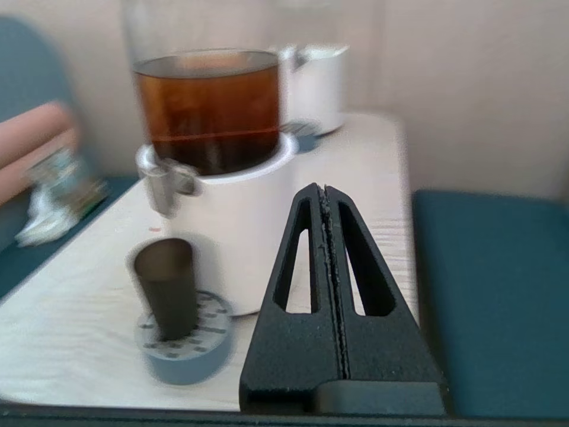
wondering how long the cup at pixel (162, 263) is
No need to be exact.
About 0.13 metres, I think.

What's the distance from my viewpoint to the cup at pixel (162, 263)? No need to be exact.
It's 0.48 metres away.

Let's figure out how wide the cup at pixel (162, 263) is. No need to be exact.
Maybe 0.06 metres.

